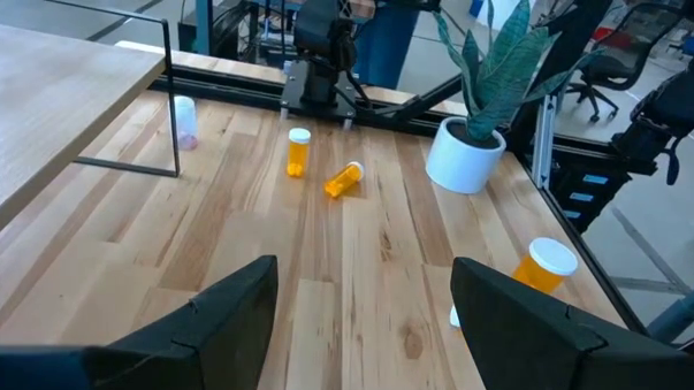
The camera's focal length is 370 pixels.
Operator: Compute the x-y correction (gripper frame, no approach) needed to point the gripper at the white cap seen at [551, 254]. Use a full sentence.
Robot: To center the white cap seen at [551, 254] on the tool axis, the gripper moves 20.5 centimeters to the right and 11.5 centimeters down.
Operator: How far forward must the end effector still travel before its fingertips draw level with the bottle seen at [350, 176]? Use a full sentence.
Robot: Along the tool axis, the bottle seen at [350, 176] sits beyond the tool tip by 38.8 centimeters.
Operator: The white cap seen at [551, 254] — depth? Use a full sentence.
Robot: From where the picture was taken, the white cap seen at [551, 254] is about 37.5 centimeters away.
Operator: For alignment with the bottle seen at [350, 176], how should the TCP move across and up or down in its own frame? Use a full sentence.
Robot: The sideways and vertical offset from the gripper's axis to the bottle seen at [350, 176] is 0.4 centimeters to the right and 7.3 centimeters down.
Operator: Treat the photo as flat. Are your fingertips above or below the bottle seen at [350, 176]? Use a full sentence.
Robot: In the photo, the fingertips are below the bottle seen at [350, 176].
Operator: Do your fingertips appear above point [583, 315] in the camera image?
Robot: Yes.
